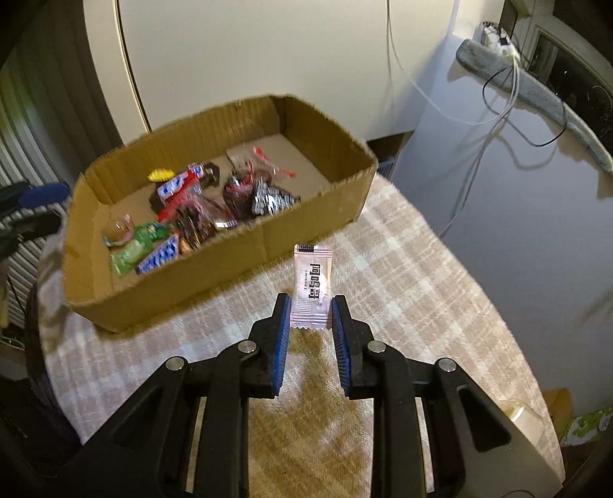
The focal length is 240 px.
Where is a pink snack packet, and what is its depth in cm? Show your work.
Location: (311, 300)
Endpoints: (310, 328), (314, 245)
Span in the image = √((314 - 310)² + (328 - 245)²) = 83 px
Real span ≈ 5.1 cm
Depth = focal length · real span / span in the image = 240 · 5.1 / 83 = 14.7 cm
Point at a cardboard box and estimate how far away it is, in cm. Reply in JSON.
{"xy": [335, 168], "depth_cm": 22.3}
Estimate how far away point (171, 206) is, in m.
0.18
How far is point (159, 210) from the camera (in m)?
0.20
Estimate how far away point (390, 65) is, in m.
0.35
